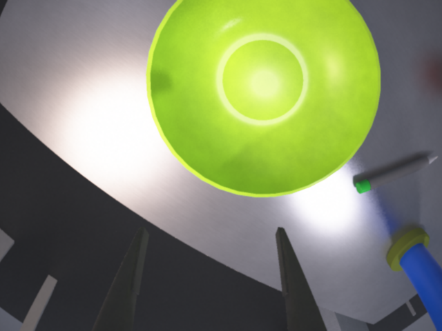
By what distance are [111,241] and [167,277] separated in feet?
1.289

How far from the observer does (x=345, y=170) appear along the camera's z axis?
0.227 m

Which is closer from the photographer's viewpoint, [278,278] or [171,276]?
[278,278]

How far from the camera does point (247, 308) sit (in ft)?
4.622

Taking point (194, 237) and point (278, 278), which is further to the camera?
point (278, 278)

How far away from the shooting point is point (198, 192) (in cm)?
23.4

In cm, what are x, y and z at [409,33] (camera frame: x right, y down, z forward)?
(19.8, -14.0, 15.7)

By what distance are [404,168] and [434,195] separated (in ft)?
0.423

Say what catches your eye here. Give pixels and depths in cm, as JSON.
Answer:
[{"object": "bowl", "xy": [263, 90], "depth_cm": 18.7}]

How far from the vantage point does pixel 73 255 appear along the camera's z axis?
1163mm

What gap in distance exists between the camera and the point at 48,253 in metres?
1.173

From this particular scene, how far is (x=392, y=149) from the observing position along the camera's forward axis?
0.710 feet

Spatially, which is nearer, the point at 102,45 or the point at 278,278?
the point at 102,45

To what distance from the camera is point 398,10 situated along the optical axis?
0.485ft

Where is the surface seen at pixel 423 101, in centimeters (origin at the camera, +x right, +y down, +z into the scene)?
(23.7, -7.5, 19.0)

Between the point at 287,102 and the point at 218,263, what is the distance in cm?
113.4

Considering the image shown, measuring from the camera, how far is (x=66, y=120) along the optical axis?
196 millimetres

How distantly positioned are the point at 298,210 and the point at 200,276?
115.4cm
